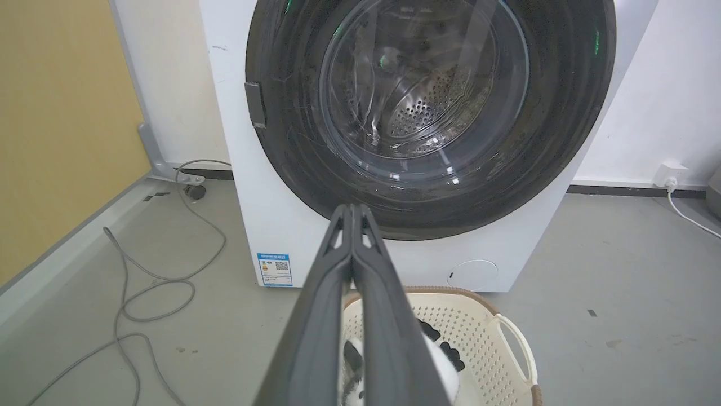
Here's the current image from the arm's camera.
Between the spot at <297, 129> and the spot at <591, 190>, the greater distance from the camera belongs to the spot at <591, 190>.
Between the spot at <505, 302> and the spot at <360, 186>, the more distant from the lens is the spot at <505, 302>.
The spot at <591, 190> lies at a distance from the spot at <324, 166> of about 123 centimeters.
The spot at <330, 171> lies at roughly 47 centimeters from the camera.
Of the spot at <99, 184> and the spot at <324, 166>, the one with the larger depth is the spot at <99, 184>.
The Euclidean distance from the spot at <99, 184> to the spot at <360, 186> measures 84 centimeters.
